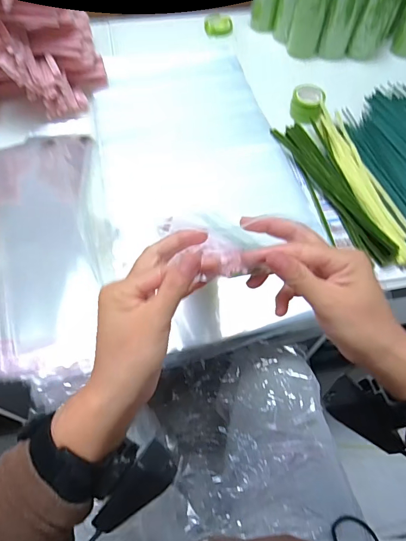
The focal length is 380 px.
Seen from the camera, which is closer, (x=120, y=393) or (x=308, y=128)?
(x=120, y=393)

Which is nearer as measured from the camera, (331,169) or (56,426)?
(56,426)

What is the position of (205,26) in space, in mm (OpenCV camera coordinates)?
(6, -564, 878)

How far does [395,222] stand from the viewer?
0.586 m

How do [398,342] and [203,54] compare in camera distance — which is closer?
[398,342]

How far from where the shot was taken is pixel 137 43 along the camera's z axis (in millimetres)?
865

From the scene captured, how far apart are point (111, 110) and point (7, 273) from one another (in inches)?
18.14

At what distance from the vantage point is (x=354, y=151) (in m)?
0.653

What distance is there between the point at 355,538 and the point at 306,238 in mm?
414

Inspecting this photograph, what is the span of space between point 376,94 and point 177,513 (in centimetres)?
81.3

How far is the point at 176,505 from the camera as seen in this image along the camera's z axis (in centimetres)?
50.0

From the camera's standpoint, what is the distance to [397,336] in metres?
0.258

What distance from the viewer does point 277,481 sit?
1.619 ft

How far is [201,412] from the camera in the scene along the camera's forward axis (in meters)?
0.543

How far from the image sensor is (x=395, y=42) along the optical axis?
0.853 meters

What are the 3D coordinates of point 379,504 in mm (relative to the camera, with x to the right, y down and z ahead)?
(396, 525, 852)

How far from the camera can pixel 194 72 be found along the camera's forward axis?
830mm

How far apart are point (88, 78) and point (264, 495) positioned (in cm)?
73.8

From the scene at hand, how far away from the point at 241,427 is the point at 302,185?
390 millimetres

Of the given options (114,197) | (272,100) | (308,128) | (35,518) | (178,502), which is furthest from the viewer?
(272,100)

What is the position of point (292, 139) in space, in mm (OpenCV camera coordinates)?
(159, -233, 675)

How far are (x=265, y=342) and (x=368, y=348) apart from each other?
30.2cm

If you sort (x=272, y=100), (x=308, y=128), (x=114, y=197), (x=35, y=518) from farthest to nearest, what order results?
1. (x=272, y=100)
2. (x=308, y=128)
3. (x=114, y=197)
4. (x=35, y=518)
